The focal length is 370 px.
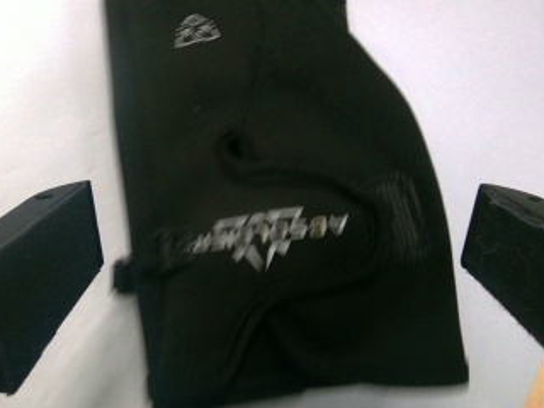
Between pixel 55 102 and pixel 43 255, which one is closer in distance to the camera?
pixel 43 255

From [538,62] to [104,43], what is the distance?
224 millimetres

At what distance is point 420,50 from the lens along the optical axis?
0.192 m

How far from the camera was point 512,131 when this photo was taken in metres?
0.185

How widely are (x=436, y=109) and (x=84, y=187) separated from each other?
0.165 meters

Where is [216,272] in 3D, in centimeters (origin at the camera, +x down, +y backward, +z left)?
(1.6, -8.7, 1.3)

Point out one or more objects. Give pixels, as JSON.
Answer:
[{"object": "black glove", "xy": [281, 170]}]

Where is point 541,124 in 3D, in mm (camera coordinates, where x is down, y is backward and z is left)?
(-40, -189, -136)

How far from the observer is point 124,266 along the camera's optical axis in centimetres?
13.3

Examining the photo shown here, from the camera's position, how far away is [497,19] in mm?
209

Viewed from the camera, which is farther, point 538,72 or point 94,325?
point 538,72

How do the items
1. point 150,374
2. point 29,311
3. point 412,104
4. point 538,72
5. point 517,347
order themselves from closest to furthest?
point 29,311, point 150,374, point 517,347, point 412,104, point 538,72

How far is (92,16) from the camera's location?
0.166 metres

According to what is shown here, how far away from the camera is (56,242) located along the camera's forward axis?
0.067 meters

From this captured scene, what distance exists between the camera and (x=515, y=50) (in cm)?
20.4

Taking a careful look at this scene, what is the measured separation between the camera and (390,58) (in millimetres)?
187

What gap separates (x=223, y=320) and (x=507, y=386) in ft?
0.401

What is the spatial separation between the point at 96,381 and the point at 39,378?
18 mm
